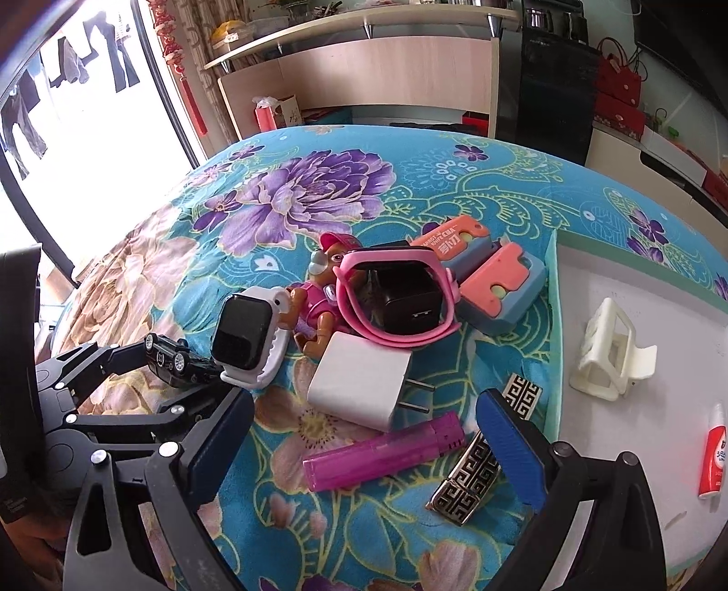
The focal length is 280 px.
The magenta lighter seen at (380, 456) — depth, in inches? The magenta lighter seen at (380, 456) sits about 4.7 in away.
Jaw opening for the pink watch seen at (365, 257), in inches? About 2.4 in.
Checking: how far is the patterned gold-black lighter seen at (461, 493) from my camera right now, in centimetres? I'd estimate 9.8 cm.
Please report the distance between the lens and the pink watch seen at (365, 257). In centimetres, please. That's 13.3 cm.
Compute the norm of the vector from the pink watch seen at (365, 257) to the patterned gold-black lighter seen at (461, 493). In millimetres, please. Roughly 119 mm.
